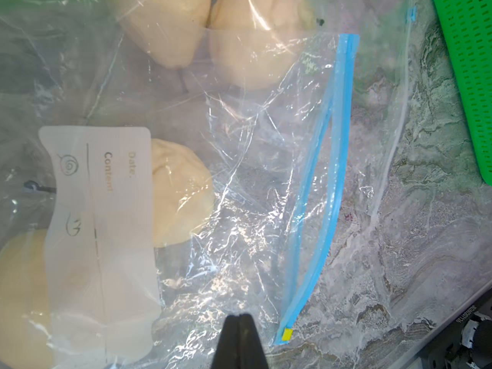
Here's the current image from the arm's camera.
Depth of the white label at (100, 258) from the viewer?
131 millimetres
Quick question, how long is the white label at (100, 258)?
121 millimetres
